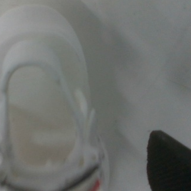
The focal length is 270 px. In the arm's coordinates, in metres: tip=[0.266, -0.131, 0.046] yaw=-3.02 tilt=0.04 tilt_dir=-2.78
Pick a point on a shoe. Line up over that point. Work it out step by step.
Shoe: at (40, 91)
Where the gripper would land: (64, 115)
Error right in the picture ≈ -0.012 m
Error up in the picture ≈ 0.016 m
Picture right, in the arm's axes = (cos(yaw), sin(yaw)) = (cos(-3.02), sin(-3.02)) = (-0.993, -0.121)
Picture up, in the arm's axes = (-sin(yaw), cos(yaw)) = (0.121, -0.993)
Move = error right · picture right + error up · picture up = -0.012 · (-0.993, -0.121) + 0.016 · (0.121, -0.993) = (0.014, -0.014) m
New position = tip + move = (0.266, -0.131) + (0.014, -0.014) = (0.280, -0.145) m
Distance to move = √(0.014² + (-0.014)²) = 0.01980 m
Lined up to begin with (within 0.02 m)? 0.01980 < 0.02, so yes
